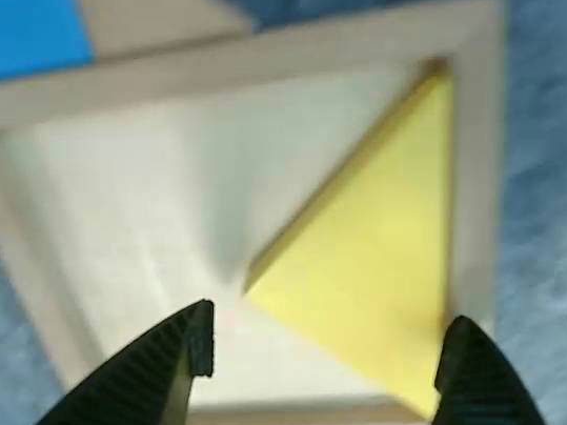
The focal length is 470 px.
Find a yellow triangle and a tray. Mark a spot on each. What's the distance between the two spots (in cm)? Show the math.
Yellow triangle: pixel (371, 274), depth ~ 11.5 cm
Tray: pixel (215, 53), depth ~ 9.7 cm
Offset in the image plane ~ 5.9 cm
Depth offset = 11.5 - 9.7 = 1.8 cm
Straight-line distance = sqrt(offset in the image plane**2 + depth offset**2) = sqrt(5.9**2 + 1.8**2) = 6.2 cm
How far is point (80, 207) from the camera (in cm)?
12.3
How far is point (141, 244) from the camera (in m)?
0.126
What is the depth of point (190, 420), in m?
0.151
